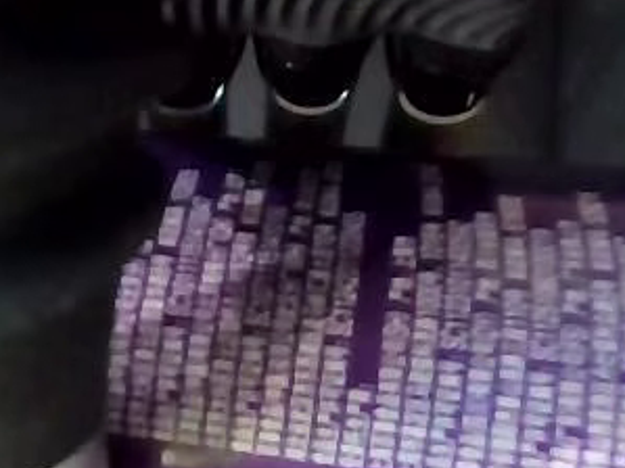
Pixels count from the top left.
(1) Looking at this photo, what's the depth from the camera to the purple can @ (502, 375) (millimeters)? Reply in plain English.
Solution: The range from the camera to the purple can @ (502, 375) is 80 millimeters.
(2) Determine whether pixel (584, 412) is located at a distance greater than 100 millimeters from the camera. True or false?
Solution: False
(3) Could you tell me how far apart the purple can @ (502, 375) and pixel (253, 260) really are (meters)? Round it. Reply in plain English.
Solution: Straight-line distance, the purple can @ (502, 375) to pixel (253, 260): 0.03 meters.
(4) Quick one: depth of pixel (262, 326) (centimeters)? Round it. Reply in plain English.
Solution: From the viewpoint of this photo, pixel (262, 326) is 8 centimeters away.
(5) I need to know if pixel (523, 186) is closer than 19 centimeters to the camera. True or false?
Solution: True
